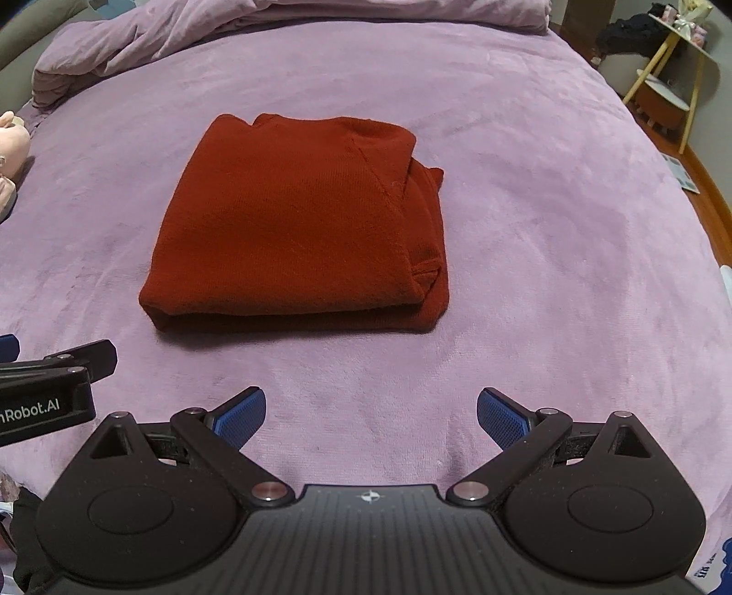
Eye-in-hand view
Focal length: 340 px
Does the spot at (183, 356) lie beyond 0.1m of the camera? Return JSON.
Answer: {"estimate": true}
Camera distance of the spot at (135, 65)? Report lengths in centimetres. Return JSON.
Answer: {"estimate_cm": 60.8}
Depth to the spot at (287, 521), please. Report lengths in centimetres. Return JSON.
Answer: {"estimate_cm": 4.8}
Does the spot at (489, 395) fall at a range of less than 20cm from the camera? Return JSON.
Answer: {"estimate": true}
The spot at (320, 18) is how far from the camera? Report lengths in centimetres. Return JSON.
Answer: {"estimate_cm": 60.9}
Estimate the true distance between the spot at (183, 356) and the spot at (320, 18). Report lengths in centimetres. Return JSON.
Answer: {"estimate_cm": 84.5}
